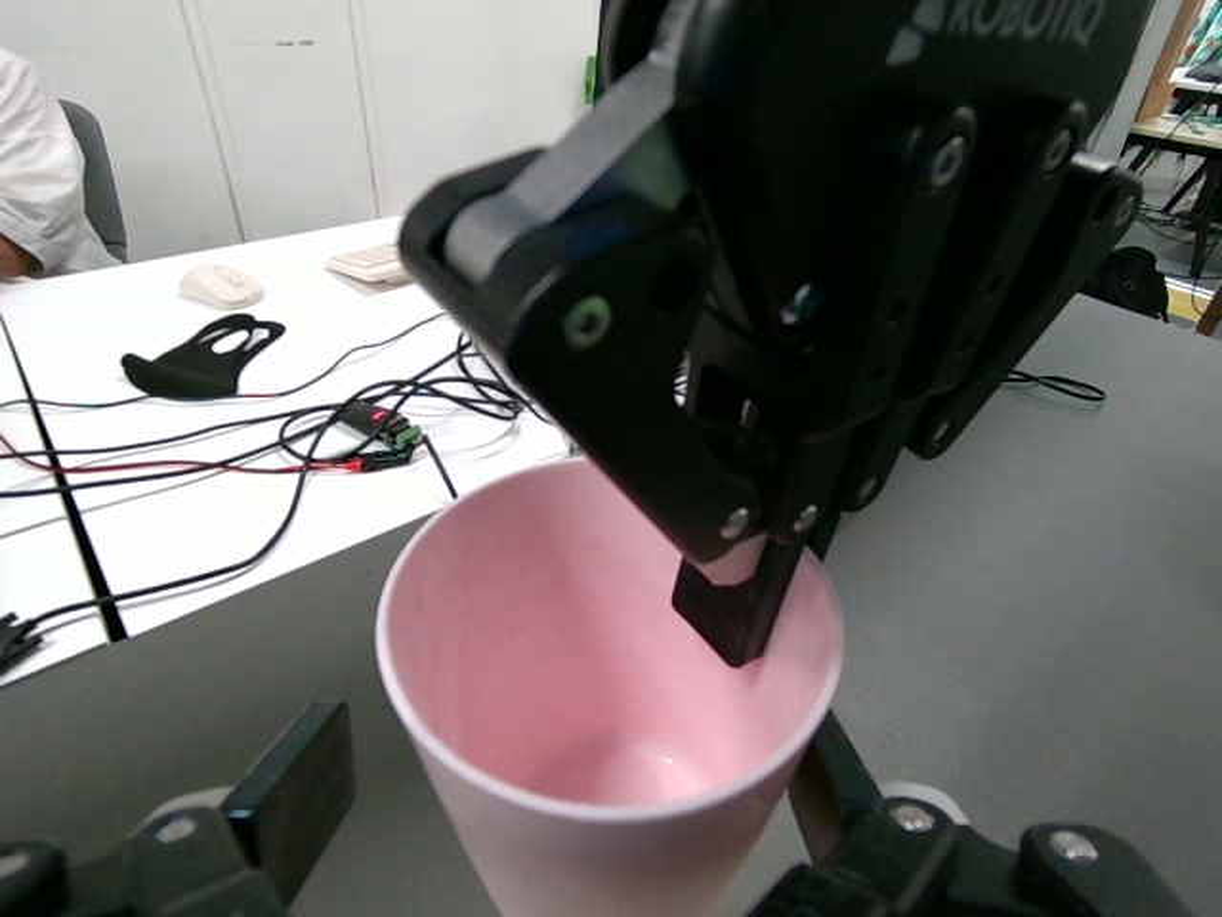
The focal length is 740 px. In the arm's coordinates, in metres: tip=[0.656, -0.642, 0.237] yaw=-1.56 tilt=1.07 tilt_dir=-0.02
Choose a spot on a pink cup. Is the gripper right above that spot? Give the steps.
Pink cup: pixel (608, 765)
Where the gripper would land: (570, 746)
Gap right in the image ~ 0.010 m
Gap up in the image ~ 0.024 m, ignoring height (the point only appears below the landing spot because of the viewpoint)
Image right, in the arm's axes = (cos(yaw), sin(yaw)) = (cos(-1.56), sin(-1.56)) = (0.011, -1.000)
Image up, in the arm's axes = (-sin(yaw), cos(yaw)) = (1.000, 0.011)
Move = gap right * image right + gap up * image up = 0.010 * (0.011, -1.000) + 0.024 * (1.000, 0.011) = (0.024, -0.010) m
Target = tip + move = (0.656, -0.642) + (0.024, -0.010) = (0.680, -0.652) m
Length of the move = sqrt(0.024**2 + (-0.010)**2) = 0.026 m
Lined up (within 0.02 m)? 0.026 >= 0.02, so no
